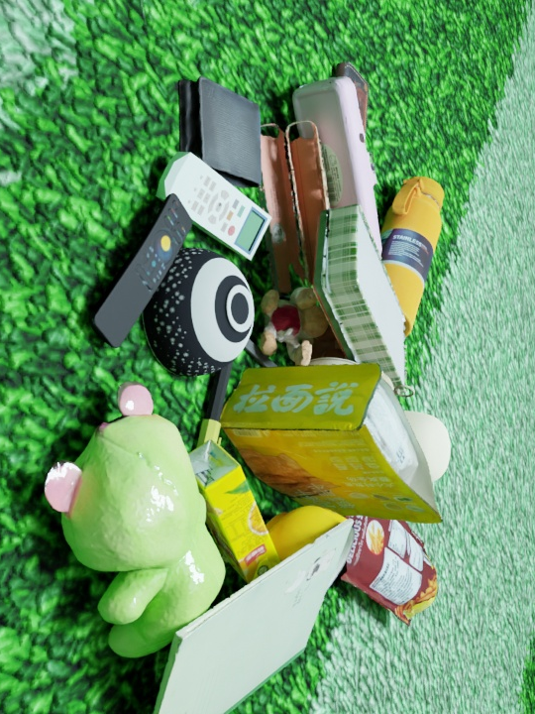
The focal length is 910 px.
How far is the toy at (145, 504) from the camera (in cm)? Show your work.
Opposite edges: (120, 387), (212, 603)
True span across the line of sight ≈ 19.0 cm
Span in the image = √((212 − 120)² + (603 − 387)²) = 235 px
Distance from the camera = focal length × true span ÷ span in the image = 910 × 19.0 ÷ 235 = 73.6 cm
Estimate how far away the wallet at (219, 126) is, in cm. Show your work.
Opposite edges: (180, 80), (259, 186)
True span across the line of sight ≈ 13.0 cm
Span in the image = √((259 − 180)² + (186 − 80)²) = 132 px
Distance from the camera = focal length × true span ÷ span in the image = 910 × 13.0 ÷ 132 = 89.6 cm
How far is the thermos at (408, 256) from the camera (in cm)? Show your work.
Opposite edges: (444, 192), (405, 333)
True span across the line of sight ≈ 19.1 cm
Span in the image = √((444 − 405)² + (333 − 192)²) = 146 px
Distance from the camera = focal length × true span ÷ span in the image = 910 × 19.1 ÷ 146 = 119.0 cm
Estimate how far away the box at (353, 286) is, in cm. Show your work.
Opposite edges: (327, 210), (397, 388)
True span across the line of sight ≈ 20.4 cm
Span in the image = √((397 − 327)² + (388 − 210)²) = 191 px
Distance from the camera = focal length × true span ÷ span in the image = 910 × 20.4 ÷ 191 = 97.2 cm
